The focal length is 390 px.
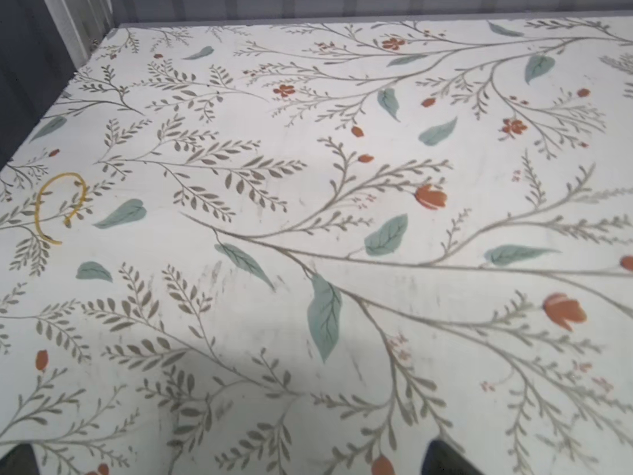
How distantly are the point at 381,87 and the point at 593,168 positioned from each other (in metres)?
0.12

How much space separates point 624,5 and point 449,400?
35.9 centimetres

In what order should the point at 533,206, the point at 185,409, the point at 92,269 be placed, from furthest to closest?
the point at 533,206
the point at 92,269
the point at 185,409

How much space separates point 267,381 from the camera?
164mm

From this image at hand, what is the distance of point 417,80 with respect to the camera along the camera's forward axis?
28.8 cm

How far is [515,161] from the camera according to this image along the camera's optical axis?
0.24m

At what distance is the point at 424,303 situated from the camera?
190mm

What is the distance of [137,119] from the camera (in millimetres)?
265

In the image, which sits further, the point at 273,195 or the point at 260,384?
the point at 273,195

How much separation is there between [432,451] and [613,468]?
3.78 inches

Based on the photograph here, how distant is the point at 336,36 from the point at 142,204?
0.20 m

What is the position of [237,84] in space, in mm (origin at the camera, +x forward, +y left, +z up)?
(289, 61, 108)

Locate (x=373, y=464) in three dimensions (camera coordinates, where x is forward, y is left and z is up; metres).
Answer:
(0.150, -0.019, -0.078)

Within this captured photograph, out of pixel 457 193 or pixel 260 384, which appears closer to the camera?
pixel 260 384

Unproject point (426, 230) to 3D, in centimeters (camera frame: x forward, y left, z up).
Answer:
(21.4, -5.2, 0.3)

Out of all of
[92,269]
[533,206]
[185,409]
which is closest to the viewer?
[185,409]

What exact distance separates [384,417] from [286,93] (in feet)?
0.68

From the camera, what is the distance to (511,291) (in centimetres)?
19.6

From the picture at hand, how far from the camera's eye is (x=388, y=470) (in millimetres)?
150

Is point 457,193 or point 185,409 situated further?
point 457,193

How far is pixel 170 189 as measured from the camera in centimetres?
22.5

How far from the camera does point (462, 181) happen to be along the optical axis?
0.768 ft

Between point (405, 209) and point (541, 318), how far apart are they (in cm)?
7.3
